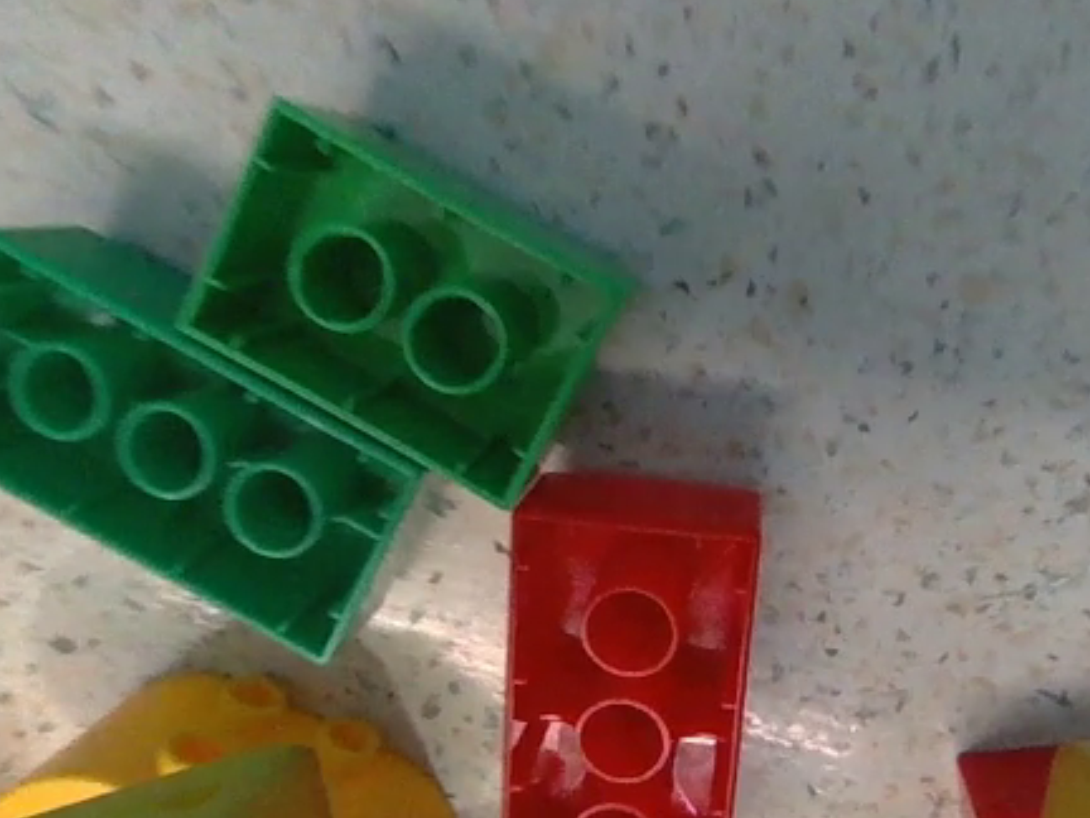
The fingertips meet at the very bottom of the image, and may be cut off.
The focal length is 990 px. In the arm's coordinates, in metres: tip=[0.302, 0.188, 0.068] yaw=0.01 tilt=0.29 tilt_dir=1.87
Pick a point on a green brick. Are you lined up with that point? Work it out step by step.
Green brick: at (69, 395)
Spot straight below the gripper: (708, 626)
Error right in the picture ≈ -0.087 m
Error up in the picture ≈ 0.033 m
Picture right, in the arm's axes = (cos(yaw), sin(yaw)) = (cos(0.01), sin(0.01)) = (1.000, 0.010)
Picture up, in the arm's axes = (-sin(yaw), cos(yaw)) = (-0.010, 1.000)
Move = error right × picture right + error up × picture up = -0.087 × (1.000, 0.010) + 0.033 × (-0.010, 1.000) = (-0.087, 0.032) m
Goal = tip + move = (0.302, 0.188) + (-0.087, 0.032) = (0.215, 0.220) m
Length of the move = √((-0.087)² + 0.032²) = 0.093 m
Lined up (within 0.02 m)? 0.093 ≥ 0.02, so no
